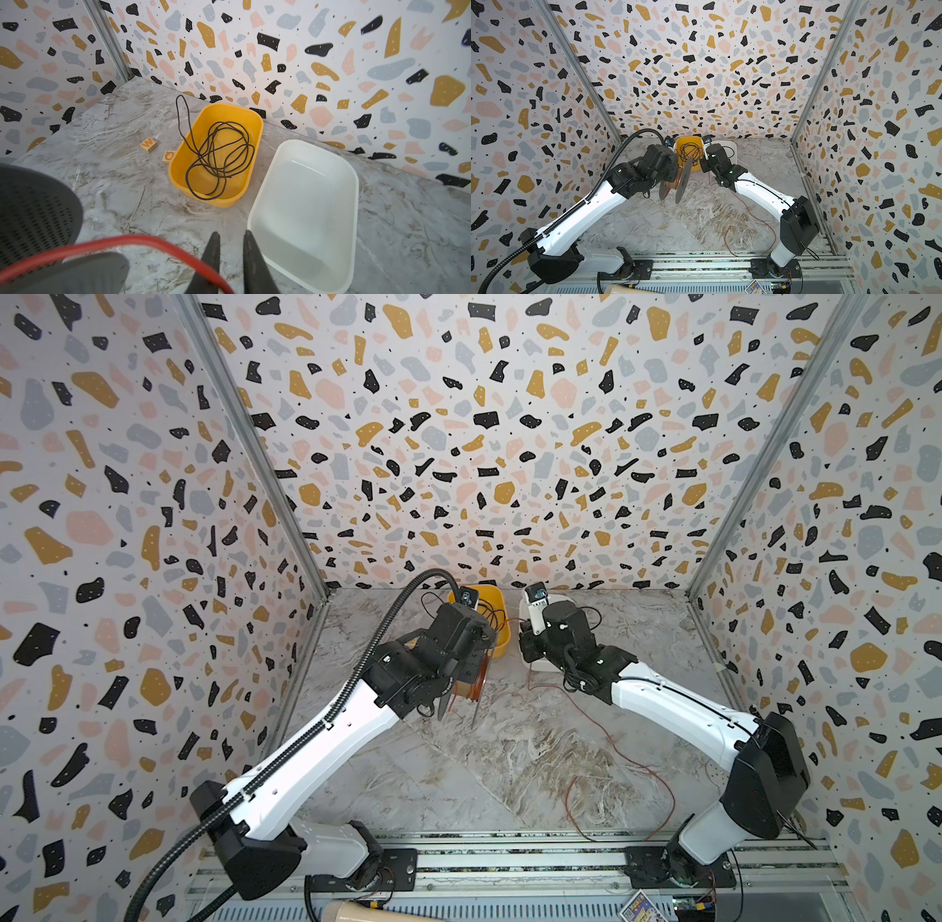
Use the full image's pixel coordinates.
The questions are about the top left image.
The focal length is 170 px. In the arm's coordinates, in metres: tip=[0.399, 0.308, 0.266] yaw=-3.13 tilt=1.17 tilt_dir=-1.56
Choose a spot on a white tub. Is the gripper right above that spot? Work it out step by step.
White tub: at (353, 203)
Where the gripper would land: (229, 277)
Offset right in the image ≈ 0.222 m
Offset up in the image ≈ 0.094 m
Image right, in the arm's axes = (cos(yaw), sin(yaw)) = (cos(-3.13), sin(-3.13)) = (-1.000, -0.012)
Image up, in the arm's axes = (-sin(yaw), cos(yaw)) = (0.012, -1.000)
Move = offset right * image right + offset up * image up = 0.222 * (-1.000, -0.012) + 0.094 * (0.012, -1.000) = (-0.221, -0.097) m
Target = tip + move = (0.399, 0.308) + (-0.221, -0.097) = (0.178, 0.211) m
Length of the move = sqrt((-0.221)^2 + (-0.097)^2) = 0.241 m
Lined up (within 0.02 m)? 0.241 >= 0.02, so no
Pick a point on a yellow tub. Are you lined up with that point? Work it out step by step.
Yellow tub: at (257, 142)
Where the gripper would land: (229, 277)
Offset right in the image ≈ 0.061 m
Offset up in the image ≈ 0.220 m
Image right, in the arm's axes = (cos(yaw), sin(yaw)) = (cos(-3.13), sin(-3.13)) = (-1.000, -0.012)
Image up, in the arm's axes = (-sin(yaw), cos(yaw)) = (0.012, -1.000)
Move = offset right * image right + offset up * image up = 0.061 * (-1.000, -0.012) + 0.220 * (0.012, -1.000) = (-0.058, -0.221) m
Target = tip + move = (0.399, 0.308) + (-0.058, -0.221) = (0.341, 0.087) m
Length of the move = sqrt((-0.058)^2 + (-0.221)^2) = 0.228 m
Lined up (within 0.02 m)? 0.228 >= 0.02, so no
